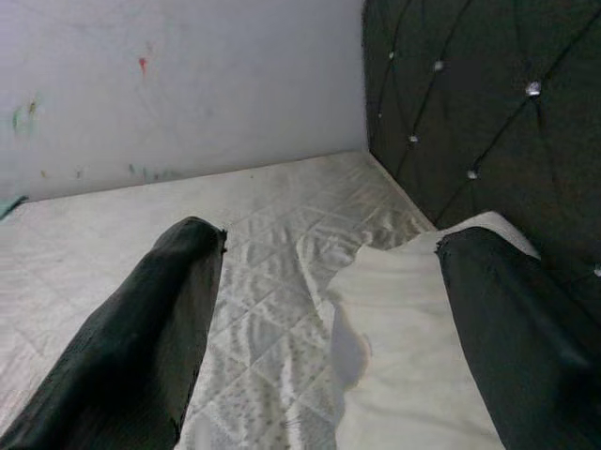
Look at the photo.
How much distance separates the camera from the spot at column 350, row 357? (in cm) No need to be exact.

Depth: 47 cm.

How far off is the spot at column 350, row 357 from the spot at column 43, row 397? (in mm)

Roughly 448 mm.

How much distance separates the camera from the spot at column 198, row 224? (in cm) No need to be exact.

Estimated at 10 cm.

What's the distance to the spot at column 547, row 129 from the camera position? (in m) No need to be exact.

Roughly 0.49 m.

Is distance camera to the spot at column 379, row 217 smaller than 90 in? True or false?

true

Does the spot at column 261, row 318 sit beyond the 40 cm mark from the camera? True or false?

true

